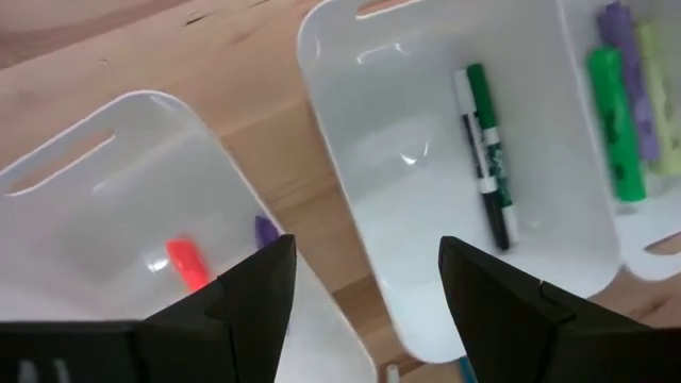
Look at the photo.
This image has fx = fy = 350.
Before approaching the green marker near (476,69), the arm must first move 8.3cm to the right and 5.5cm up.
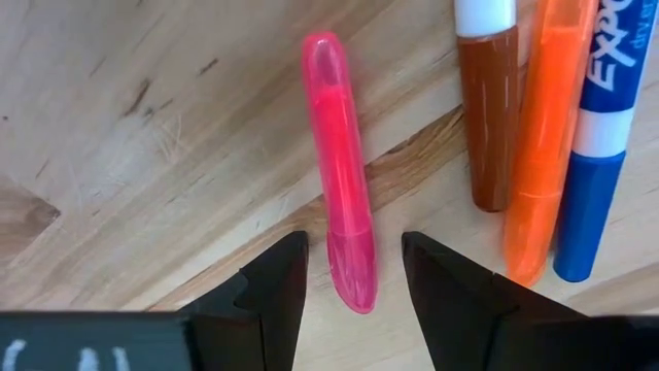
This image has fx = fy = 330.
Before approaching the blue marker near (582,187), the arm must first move 5.3cm to the right and 2.7cm up.
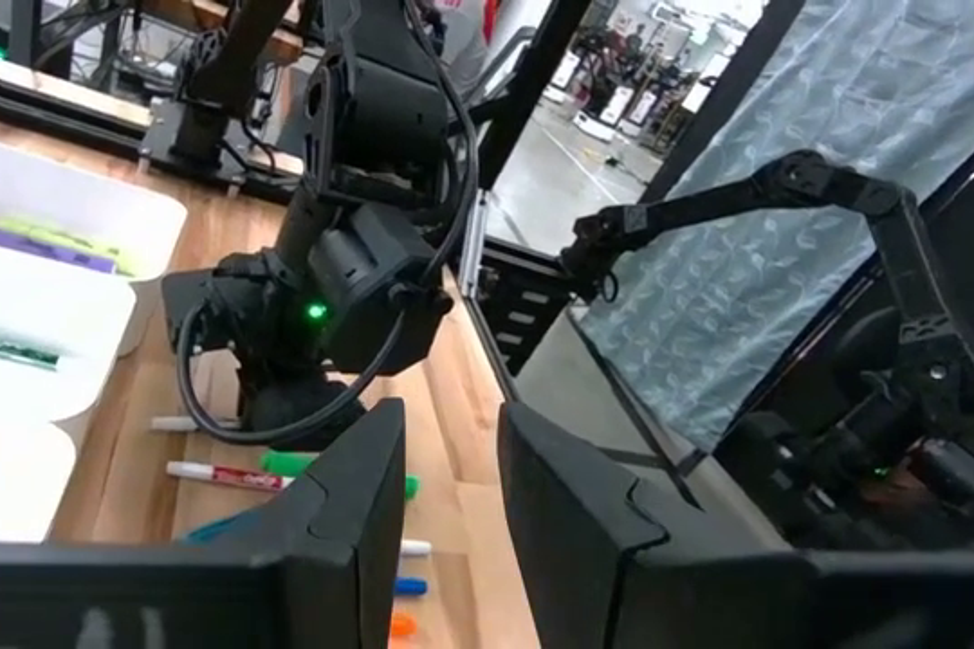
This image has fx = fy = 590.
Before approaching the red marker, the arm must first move 12.4cm to the left and 18.2cm down.
